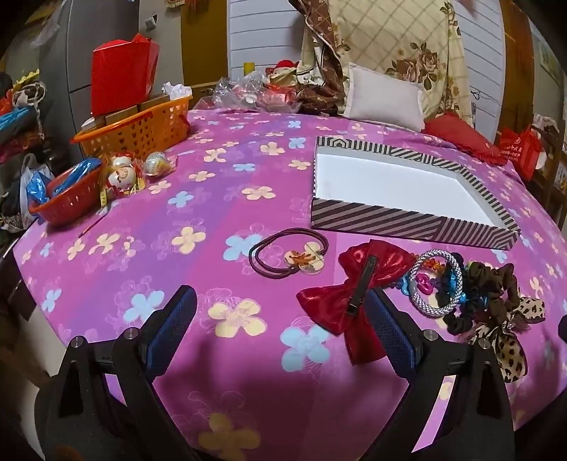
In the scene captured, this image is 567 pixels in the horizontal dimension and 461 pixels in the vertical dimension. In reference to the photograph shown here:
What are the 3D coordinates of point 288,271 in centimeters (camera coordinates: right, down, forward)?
(0.7, 3.4, 18.6)

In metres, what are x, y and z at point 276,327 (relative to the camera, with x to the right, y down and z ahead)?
(-0.003, 0.069, 0.149)

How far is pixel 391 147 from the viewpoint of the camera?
357 millimetres

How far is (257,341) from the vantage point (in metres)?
0.140

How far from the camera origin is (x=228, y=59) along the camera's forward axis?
98.3 centimetres

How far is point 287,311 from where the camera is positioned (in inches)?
6.25

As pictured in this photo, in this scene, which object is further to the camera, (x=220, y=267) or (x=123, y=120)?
(x=123, y=120)

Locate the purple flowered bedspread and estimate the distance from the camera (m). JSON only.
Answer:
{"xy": [213, 220], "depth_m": 0.245}

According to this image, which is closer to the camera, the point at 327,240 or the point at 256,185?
the point at 327,240

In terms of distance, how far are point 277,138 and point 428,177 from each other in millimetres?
345

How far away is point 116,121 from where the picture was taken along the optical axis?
0.297m

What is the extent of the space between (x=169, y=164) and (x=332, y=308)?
0.352m

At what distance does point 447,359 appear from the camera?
0.164ft

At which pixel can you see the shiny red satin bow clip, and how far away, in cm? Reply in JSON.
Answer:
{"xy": [351, 301], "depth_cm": 14.4}

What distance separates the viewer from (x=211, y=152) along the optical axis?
1.259 ft

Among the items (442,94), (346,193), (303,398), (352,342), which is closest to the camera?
(303,398)

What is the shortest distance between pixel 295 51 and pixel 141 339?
134.8 centimetres

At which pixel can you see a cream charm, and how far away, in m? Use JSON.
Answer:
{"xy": [287, 255], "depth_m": 0.196}

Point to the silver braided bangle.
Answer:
[438, 284]

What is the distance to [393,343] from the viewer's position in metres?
0.076

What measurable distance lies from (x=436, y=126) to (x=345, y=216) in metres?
0.926
